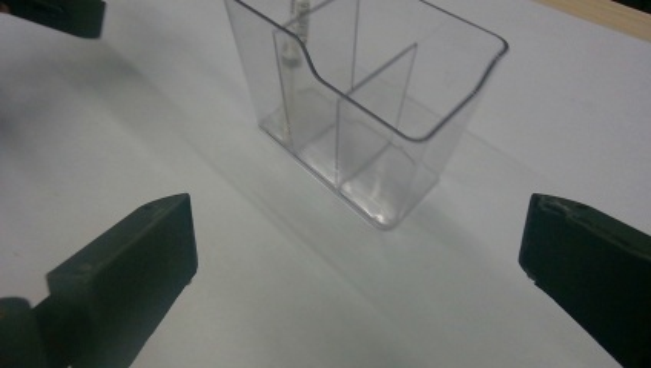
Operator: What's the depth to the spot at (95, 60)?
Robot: 29.2 cm
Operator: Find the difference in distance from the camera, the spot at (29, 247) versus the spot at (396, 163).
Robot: 4.4 cm
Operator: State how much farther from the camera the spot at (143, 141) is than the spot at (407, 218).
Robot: 3.6 cm
